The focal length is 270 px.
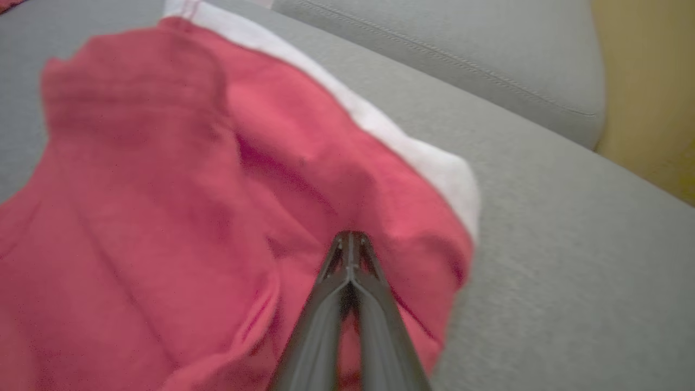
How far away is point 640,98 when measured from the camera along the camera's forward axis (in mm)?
337

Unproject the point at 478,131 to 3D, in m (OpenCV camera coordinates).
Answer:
(0.099, -0.066, 0.202)

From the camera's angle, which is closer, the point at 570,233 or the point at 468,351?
the point at 468,351

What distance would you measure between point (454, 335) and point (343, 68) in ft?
0.672

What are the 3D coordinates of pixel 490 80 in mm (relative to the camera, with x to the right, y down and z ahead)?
(194, -187, 359)

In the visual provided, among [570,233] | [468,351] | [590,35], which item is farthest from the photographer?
[590,35]

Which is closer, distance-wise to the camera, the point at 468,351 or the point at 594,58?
the point at 468,351

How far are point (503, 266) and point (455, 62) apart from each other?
0.337 metres

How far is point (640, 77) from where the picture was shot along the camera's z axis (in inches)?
13.93

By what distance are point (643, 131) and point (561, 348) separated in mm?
382

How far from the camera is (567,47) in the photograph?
44.0 centimetres

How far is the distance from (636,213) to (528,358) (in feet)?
0.555

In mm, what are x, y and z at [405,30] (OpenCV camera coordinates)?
(81, -265, 372)

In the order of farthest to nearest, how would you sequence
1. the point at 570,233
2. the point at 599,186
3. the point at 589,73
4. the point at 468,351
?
the point at 589,73
the point at 599,186
the point at 570,233
the point at 468,351

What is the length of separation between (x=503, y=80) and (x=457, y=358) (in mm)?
386

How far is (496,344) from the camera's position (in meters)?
0.114

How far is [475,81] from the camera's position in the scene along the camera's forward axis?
36.3 centimetres

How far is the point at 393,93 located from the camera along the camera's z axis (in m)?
0.208

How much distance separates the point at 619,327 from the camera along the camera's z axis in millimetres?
130

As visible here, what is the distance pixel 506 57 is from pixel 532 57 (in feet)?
0.159

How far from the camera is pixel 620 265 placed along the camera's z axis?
0.153 m

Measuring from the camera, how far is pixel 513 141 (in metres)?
0.206
